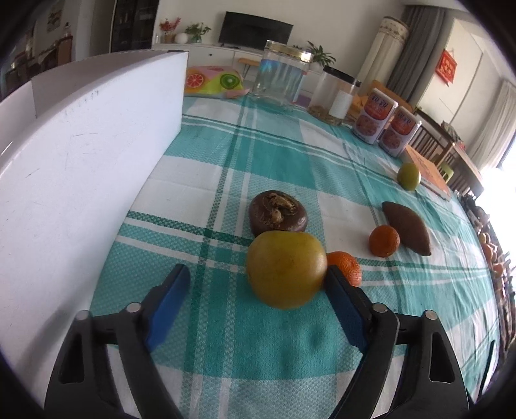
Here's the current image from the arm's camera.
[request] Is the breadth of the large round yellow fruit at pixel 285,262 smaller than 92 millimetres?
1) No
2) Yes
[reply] 2)
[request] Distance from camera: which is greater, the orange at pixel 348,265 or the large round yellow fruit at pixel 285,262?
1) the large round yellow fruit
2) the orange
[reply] 2)
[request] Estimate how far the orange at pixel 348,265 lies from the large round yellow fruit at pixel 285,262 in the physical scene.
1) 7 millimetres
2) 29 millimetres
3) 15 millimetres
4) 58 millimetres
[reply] 4)
